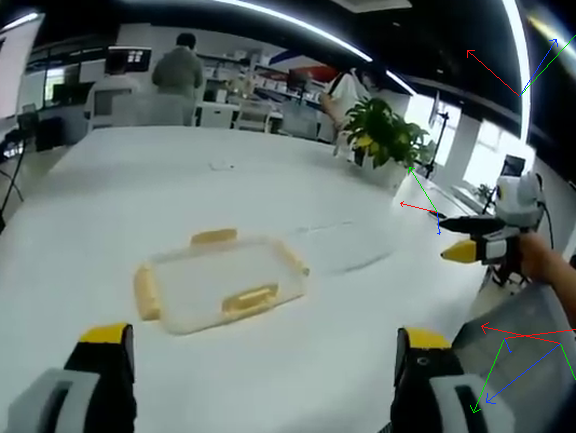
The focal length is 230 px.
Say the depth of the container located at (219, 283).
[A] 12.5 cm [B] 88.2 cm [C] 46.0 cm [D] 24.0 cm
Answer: [D] 24.0 cm
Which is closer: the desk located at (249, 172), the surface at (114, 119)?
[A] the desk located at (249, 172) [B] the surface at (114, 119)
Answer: [A] the desk located at (249, 172)
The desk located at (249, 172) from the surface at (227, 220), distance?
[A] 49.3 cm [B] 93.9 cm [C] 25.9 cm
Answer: [C] 25.9 cm
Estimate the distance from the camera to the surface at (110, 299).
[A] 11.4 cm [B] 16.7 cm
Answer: [B] 16.7 cm
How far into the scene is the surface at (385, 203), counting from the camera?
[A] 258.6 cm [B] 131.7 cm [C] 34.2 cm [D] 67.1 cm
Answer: [D] 67.1 cm
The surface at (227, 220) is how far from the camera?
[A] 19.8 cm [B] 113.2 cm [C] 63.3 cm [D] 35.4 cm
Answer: [D] 35.4 cm
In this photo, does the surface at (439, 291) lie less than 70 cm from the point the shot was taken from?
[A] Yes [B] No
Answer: [A] Yes
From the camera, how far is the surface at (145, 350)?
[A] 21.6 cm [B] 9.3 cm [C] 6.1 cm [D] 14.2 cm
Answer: [D] 14.2 cm
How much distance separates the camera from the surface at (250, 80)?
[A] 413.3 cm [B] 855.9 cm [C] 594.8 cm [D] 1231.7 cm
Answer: [A] 413.3 cm
